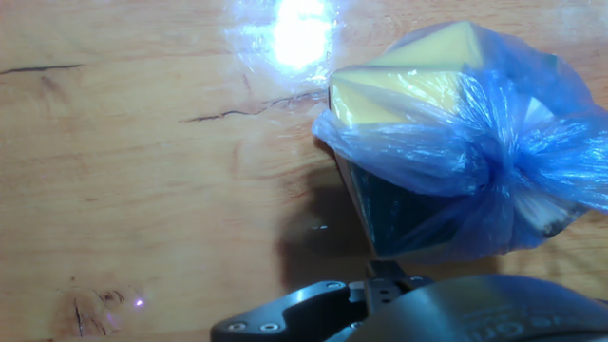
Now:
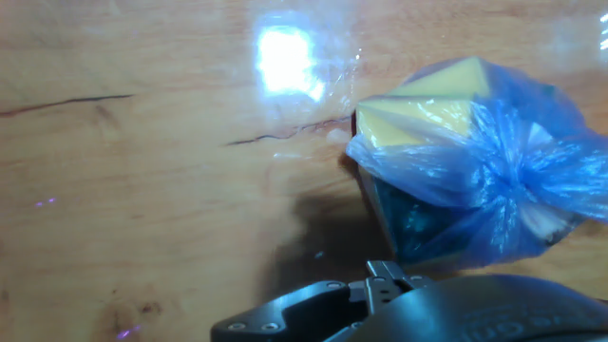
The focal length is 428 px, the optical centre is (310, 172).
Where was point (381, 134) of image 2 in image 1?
[357, 110]
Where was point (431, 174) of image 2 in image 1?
[410, 157]
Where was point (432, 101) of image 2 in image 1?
[415, 72]
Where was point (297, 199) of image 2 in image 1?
[269, 183]
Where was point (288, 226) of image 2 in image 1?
[259, 212]
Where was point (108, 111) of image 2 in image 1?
[55, 83]
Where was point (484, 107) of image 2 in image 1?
[474, 80]
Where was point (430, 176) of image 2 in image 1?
[409, 159]
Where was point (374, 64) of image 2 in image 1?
[355, 29]
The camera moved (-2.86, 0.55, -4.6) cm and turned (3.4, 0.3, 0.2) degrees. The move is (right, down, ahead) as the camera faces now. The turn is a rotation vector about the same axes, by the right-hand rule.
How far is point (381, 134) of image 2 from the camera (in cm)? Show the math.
Match in image 1: (357, 110)
Lens distortion: small
Corrected for the turn = (357, 110) rotated by (-3.4, -0.3, -0.2) degrees = (354, 136)
Shift in x = 354 - 381 = -27 px
Pixels from centre = 354 - 310 = 44 px
Depth = (focal length * move right - pixels from centre * move ahead) / shift = (428 * (-2.86) - 44 * (-4.6)) / (-27) = (-1224.08 - (-202.4)) / (-27) = -1021.68 / (-27) = 37.8 cm
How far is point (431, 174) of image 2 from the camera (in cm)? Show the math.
Match in image 1: (410, 157)
Lens distortion: small
Corrected for the turn = (410, 157) rotated by (-3.4, -0.3, -0.2) degrees = (408, 182)
Shift in x = 408 - 431 = -23 px
Pixels from centre = 408 - 310 = 98 px
Depth = (focal length * move right - pixels from centre * move ahead) / shift = (428 * (-2.86) - 98 * (-4.6)) / (-23) = (-1224.08 - (-450.8)) / (-23) = -773.28 / (-23) = 33.6 cm
